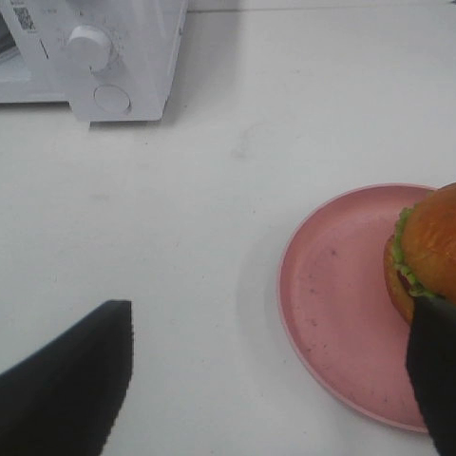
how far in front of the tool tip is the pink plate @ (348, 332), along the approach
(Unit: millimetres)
about 201 mm
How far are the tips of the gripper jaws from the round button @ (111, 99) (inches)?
about 16.9 in
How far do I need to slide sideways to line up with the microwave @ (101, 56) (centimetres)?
left by 14.7 cm
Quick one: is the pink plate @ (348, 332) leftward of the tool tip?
no
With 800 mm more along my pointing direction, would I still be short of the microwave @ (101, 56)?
no
